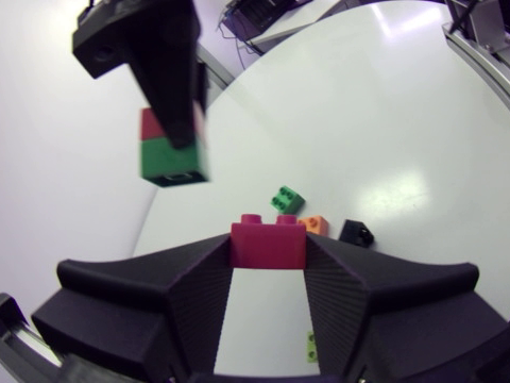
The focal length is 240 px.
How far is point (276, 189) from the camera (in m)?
0.36
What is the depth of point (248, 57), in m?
1.42
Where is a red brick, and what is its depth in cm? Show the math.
Location: (269, 244)
Edges: (267, 268), (269, 223)
Apparent size = sqrt((269 - 267)^2 + (268 - 223)^2) = 45 px
Actual size: about 1.9 cm
Distance from the camera = focal length * actual size / apparent size = 240 * 1.9 / 45 = 10.1 cm
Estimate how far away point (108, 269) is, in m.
0.04
